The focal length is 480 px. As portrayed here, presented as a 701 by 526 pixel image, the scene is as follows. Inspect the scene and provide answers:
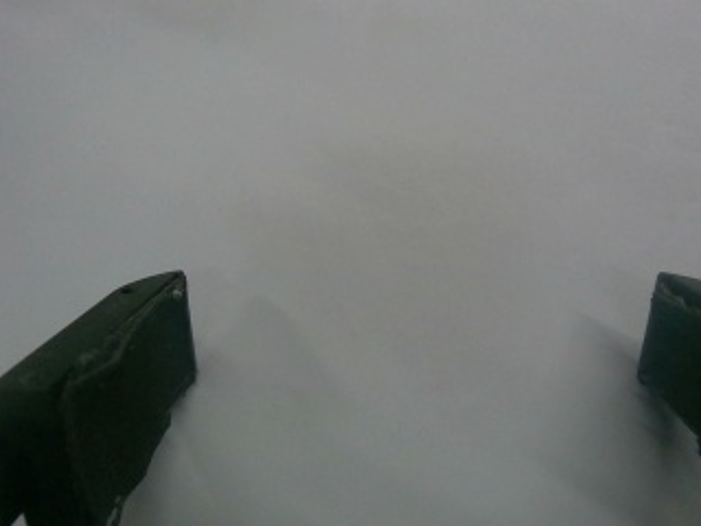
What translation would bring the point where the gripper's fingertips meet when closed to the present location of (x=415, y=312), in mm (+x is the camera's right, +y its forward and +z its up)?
(0, -5, -5)

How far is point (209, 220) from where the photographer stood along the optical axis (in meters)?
0.12

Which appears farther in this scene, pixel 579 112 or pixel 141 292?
pixel 579 112

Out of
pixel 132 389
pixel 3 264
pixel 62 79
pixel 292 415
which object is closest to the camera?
pixel 132 389

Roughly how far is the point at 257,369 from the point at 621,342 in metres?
0.08

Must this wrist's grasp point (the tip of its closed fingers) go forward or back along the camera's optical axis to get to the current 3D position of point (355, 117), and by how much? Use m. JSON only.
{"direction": "forward", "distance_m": 0.028}

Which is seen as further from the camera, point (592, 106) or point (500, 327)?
point (592, 106)

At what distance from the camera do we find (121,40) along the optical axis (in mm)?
165

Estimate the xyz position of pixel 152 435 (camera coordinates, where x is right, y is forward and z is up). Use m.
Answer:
(-0.031, 0.075, -0.027)

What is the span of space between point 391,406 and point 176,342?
4.3 centimetres

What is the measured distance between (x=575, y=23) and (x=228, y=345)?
157 millimetres

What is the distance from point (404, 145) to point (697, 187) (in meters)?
0.08

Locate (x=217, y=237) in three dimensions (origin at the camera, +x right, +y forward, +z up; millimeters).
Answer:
(-33, 119, 6)

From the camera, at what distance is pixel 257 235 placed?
119mm

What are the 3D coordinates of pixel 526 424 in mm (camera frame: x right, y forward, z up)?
(35, 93, -32)

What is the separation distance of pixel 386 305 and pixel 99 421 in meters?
0.06

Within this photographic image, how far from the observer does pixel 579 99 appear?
5.56 inches

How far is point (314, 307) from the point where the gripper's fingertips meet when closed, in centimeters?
2.3

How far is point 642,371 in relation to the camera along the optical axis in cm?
8.3

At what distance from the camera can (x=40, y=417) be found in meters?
0.06

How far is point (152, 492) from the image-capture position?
0.08m

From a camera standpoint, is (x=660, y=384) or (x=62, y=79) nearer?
(x=660, y=384)

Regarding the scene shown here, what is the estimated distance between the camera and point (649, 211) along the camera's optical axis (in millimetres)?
118

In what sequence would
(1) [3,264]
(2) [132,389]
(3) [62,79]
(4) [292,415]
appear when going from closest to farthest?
(2) [132,389], (4) [292,415], (1) [3,264], (3) [62,79]

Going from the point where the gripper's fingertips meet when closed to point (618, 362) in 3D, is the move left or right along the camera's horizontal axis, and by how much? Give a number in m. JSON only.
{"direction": "right", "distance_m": 0.043}

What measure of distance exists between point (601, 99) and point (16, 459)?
0.16 m

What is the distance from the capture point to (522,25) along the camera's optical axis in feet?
0.53
